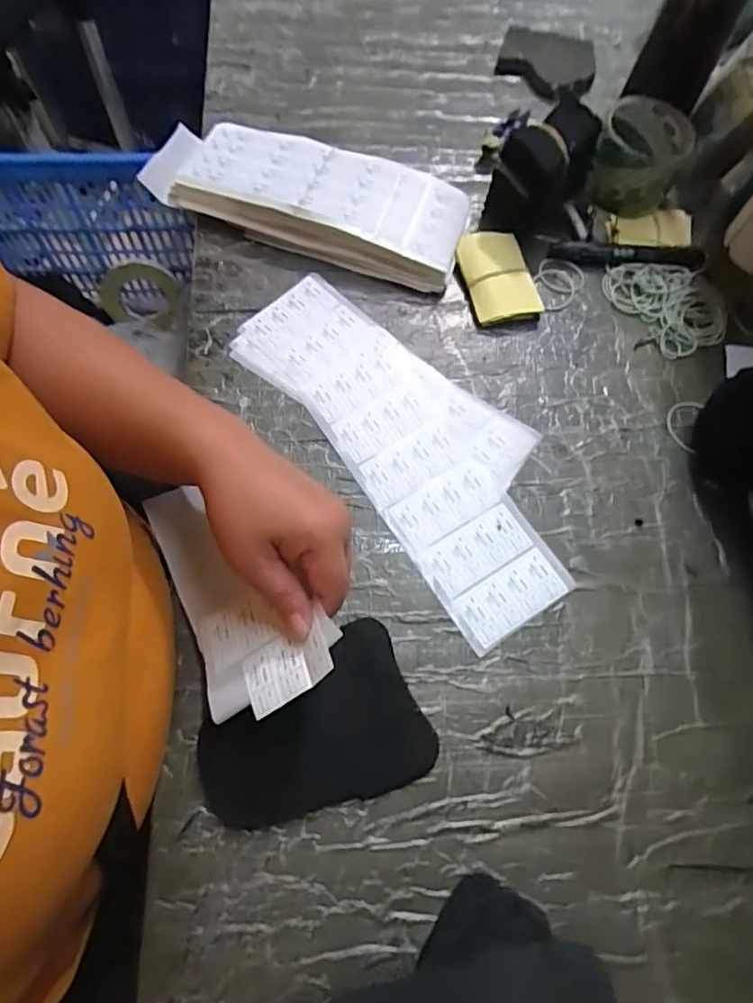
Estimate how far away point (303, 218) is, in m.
0.522
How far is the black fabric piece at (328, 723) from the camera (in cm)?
38.2
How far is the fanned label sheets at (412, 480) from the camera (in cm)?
47.8
